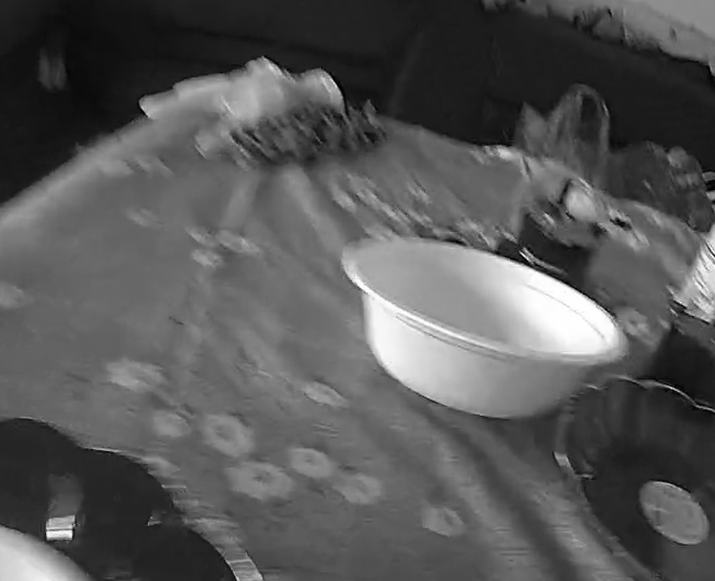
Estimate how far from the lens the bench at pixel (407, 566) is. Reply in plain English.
About 25 centimetres from the camera.
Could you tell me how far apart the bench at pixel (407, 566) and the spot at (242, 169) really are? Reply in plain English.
38 centimetres
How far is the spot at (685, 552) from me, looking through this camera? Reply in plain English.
About 29 centimetres.
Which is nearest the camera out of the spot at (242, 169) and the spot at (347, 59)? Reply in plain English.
That would be the spot at (242, 169).
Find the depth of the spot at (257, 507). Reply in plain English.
It's 26 centimetres away.
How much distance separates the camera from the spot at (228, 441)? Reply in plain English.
Roughly 29 centimetres from the viewpoint.
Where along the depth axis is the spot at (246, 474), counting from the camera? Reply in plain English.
The depth is 28 centimetres.
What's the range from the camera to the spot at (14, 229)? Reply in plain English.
Estimated at 39 centimetres.
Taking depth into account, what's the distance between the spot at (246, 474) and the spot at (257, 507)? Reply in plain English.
Straight line: 2 centimetres.
